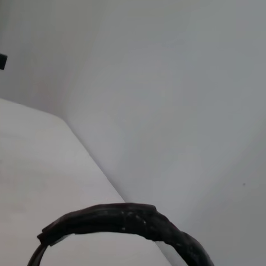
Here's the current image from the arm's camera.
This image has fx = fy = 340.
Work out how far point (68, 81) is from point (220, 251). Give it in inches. around 19.3 inches
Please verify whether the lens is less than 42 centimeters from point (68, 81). no
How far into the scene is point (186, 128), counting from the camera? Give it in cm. around 51.8 centimeters
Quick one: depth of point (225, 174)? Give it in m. around 0.461 meters
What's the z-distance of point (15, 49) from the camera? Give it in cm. around 101.8 centimeters
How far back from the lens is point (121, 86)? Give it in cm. around 63.7 centimeters
